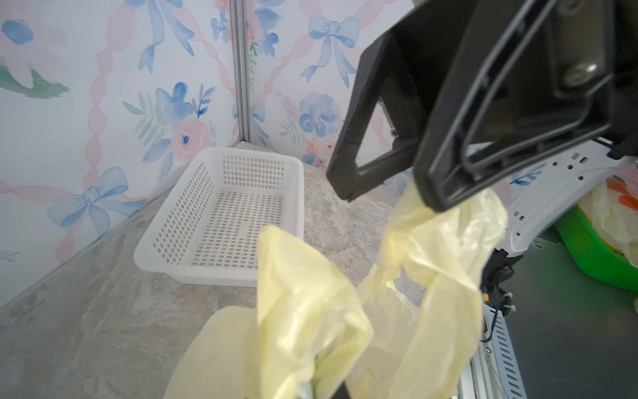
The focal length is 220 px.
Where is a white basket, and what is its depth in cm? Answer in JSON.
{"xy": [238, 190], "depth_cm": 62.0}
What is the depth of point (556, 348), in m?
0.447
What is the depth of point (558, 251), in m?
0.647
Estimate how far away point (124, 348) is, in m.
0.346
